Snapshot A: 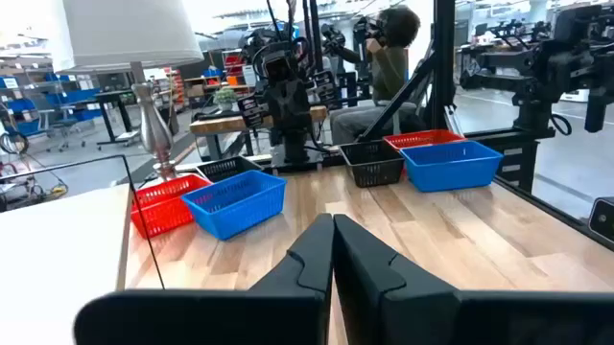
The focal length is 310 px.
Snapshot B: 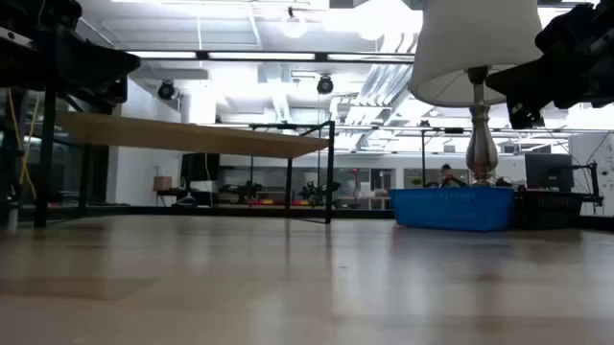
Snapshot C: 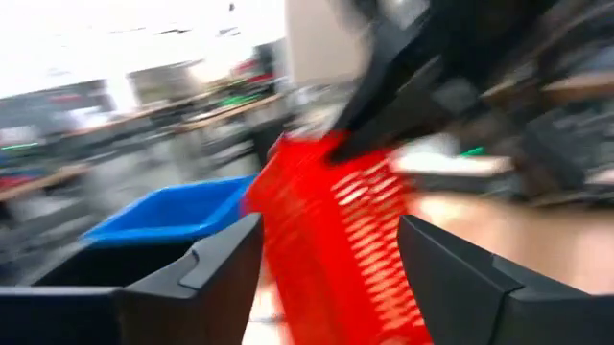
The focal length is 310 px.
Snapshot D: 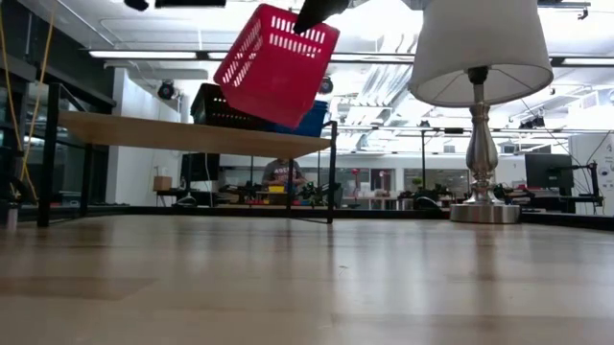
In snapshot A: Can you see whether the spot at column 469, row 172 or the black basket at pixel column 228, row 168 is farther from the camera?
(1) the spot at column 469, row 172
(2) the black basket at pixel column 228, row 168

2

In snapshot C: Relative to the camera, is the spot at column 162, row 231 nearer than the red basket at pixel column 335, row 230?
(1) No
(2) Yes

1

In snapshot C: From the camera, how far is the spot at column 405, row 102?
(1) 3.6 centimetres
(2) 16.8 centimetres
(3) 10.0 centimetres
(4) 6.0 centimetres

2

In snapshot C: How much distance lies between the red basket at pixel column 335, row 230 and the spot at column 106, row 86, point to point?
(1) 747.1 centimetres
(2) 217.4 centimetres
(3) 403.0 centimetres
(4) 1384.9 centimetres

3

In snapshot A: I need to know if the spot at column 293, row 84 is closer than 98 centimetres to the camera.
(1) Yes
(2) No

1

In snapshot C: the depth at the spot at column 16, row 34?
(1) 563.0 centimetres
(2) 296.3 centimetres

2

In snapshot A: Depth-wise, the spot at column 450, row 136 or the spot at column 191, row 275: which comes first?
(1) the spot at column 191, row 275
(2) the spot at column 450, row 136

1

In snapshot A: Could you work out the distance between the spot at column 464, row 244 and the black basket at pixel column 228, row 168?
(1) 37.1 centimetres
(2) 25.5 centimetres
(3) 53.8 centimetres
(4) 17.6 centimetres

3

